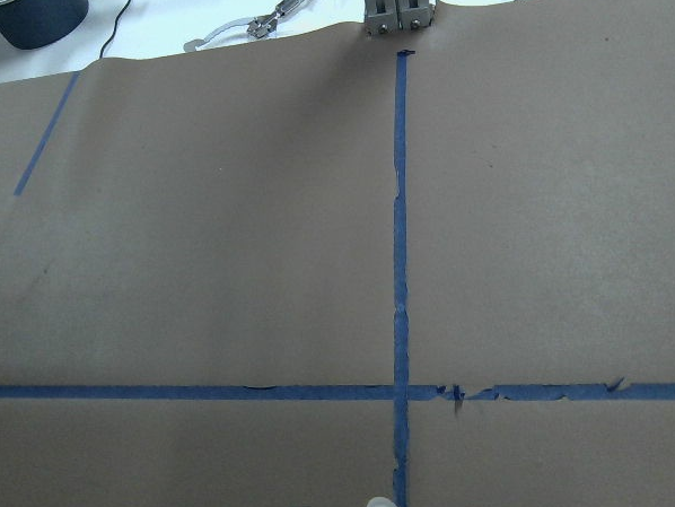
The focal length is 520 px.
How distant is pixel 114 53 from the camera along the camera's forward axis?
0.836 m

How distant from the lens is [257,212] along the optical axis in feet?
1.487

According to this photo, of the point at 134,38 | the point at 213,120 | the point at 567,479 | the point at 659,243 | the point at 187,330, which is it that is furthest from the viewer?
the point at 134,38

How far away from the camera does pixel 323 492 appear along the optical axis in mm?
319

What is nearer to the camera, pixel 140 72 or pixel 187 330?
pixel 187 330

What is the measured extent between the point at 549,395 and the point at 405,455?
0.096 meters

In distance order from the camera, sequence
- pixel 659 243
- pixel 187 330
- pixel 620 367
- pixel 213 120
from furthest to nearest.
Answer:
pixel 213 120
pixel 187 330
pixel 659 243
pixel 620 367

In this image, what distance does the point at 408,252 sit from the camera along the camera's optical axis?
39.8 centimetres

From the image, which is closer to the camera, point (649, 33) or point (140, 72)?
point (649, 33)

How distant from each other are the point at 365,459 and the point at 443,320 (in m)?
0.106

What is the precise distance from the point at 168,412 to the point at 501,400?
0.750ft

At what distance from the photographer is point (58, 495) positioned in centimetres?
35.7

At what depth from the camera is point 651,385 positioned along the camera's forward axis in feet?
1.018

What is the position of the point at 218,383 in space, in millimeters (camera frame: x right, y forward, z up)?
(-86, 375, -93)

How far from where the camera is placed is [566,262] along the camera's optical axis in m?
0.365

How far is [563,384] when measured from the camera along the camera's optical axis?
32.2cm

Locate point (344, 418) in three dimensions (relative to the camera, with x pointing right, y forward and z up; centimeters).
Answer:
(0.5, 34.1, -10.8)

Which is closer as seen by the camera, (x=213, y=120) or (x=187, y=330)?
(x=187, y=330)

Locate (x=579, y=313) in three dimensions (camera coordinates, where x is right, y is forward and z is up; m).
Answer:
(0.160, 0.343, -0.040)

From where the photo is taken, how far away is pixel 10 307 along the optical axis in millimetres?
459

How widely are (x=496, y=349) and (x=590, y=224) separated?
0.394ft

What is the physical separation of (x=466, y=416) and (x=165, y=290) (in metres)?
0.256

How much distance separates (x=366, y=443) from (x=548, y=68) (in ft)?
1.181
